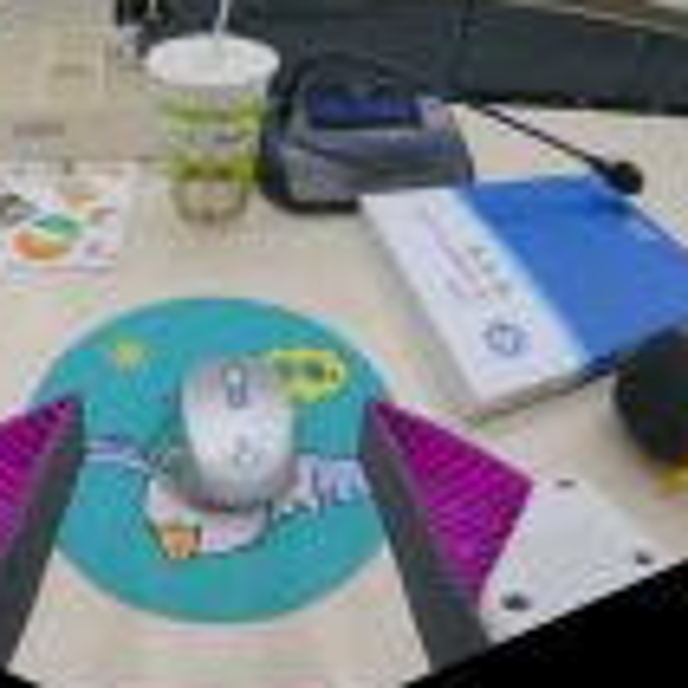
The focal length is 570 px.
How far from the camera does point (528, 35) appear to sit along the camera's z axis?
2.024 meters

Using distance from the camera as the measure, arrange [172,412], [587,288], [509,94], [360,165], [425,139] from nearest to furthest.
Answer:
[172,412] < [587,288] < [360,165] < [425,139] < [509,94]

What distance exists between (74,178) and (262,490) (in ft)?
1.120

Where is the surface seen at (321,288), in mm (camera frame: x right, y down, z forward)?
(-16, -39, 409)

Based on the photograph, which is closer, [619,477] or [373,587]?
[373,587]

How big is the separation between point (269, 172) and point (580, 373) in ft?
0.996

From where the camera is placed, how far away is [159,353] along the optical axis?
345mm

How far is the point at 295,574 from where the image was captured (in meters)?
0.273

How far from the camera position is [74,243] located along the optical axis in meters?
0.395

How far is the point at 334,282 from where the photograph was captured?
1.366 feet

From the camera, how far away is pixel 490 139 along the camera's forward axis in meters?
0.605

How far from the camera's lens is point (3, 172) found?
1.432 feet

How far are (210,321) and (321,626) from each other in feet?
0.692

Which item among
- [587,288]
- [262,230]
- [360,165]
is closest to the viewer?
[587,288]

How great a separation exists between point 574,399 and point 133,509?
0.288 m

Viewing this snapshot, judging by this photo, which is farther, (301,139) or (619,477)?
(301,139)

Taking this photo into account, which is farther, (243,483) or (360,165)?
(360,165)

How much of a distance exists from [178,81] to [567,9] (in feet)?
5.755

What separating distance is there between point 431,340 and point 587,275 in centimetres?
15.1

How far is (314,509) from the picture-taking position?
11.76 inches

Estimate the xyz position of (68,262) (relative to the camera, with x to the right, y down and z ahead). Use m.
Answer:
(-0.202, -0.054, 0.382)

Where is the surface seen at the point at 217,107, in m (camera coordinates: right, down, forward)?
(-0.081, -0.154, 0.342)

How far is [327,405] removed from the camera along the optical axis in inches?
13.53
